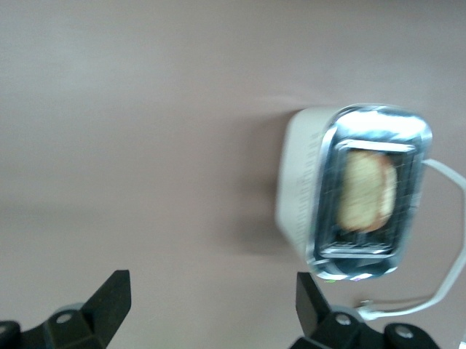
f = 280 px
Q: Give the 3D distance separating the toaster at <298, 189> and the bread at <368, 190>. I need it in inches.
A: ~4.1 inches
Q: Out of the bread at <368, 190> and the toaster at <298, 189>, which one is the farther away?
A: the toaster
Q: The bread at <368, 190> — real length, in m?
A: ~0.113 meters
